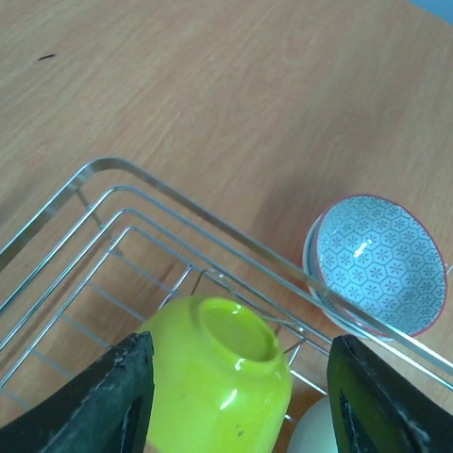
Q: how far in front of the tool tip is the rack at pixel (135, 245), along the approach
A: 21.9 centimeters.
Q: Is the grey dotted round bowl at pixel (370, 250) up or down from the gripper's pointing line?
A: Down.
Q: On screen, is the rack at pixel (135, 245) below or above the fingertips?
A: Above.
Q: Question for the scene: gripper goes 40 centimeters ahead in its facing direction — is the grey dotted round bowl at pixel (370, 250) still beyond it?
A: No.
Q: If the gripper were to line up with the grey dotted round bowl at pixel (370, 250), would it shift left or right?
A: Right.
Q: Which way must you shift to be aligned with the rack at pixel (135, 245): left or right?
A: Left.
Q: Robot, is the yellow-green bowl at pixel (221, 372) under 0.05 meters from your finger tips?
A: No.
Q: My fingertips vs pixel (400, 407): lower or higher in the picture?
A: Higher.
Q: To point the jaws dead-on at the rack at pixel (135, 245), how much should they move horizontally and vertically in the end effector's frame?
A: Left 9.7 centimeters and down 9.2 centimeters.
